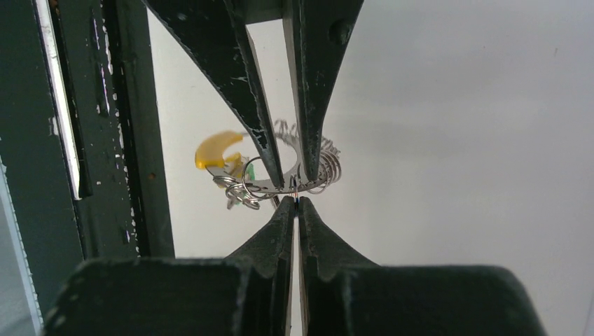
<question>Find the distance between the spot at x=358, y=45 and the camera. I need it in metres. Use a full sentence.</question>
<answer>The spot at x=358, y=45 lies at roughly 0.360 m from the camera.</answer>
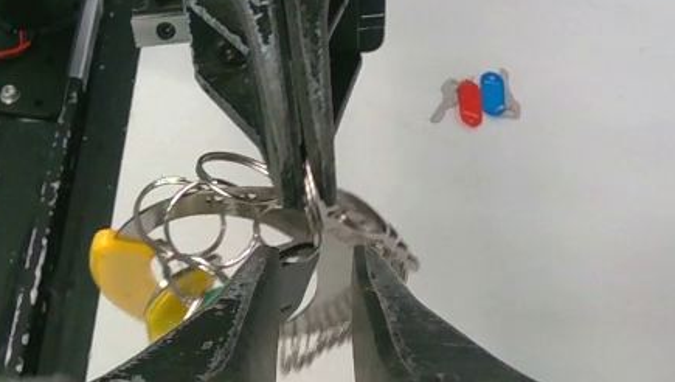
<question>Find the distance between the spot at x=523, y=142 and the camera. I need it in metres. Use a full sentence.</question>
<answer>The spot at x=523, y=142 lies at roughly 0.593 m from the camera.</answer>
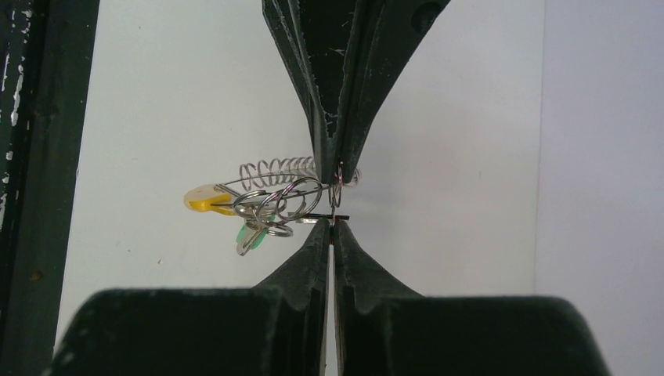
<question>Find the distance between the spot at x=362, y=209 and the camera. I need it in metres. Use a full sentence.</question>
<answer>The spot at x=362, y=209 lies at roughly 0.425 m from the camera.</answer>
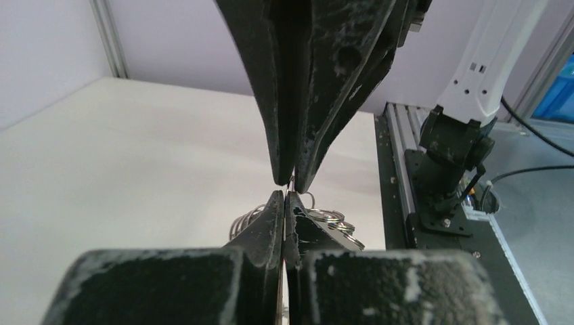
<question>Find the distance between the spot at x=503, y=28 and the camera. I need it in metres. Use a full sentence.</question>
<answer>The spot at x=503, y=28 lies at roughly 0.307 m from the camera.</answer>
